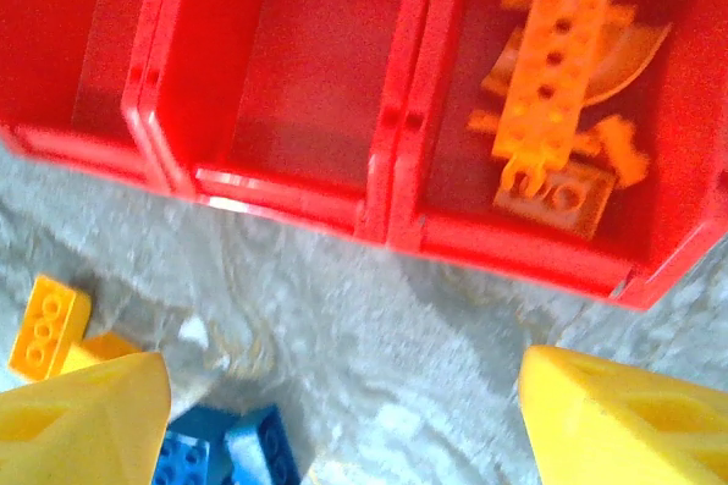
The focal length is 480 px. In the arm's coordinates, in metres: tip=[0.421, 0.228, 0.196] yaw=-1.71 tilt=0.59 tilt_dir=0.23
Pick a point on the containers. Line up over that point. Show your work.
Containers: at (398, 120)
Going straight down, the gripper lands at: (417, 288)
Offset right in the image ≈ 0.002 m
Offset up in the image ≈ 0.075 m
Image right, in the arm's axes = (cos(yaw), sin(yaw)) = (cos(-1.71), sin(-1.71)) = (-0.139, -0.990)
Image up, in the arm's axes = (-sin(yaw), cos(yaw)) = (0.990, -0.139)
Move = offset right × image right + offset up × image up = 0.002 × (-0.139, -0.990) + 0.075 × (0.990, -0.139) = (0.074, -0.012) m
New position = tip + move = (0.421, 0.228) + (0.074, -0.012) = (0.495, 0.216) m
Length of the move = √(0.074² + (-0.012)²) = 0.075 m
Lined up before moving (within 0.02 m)? 0.075 ≥ 0.02, so no
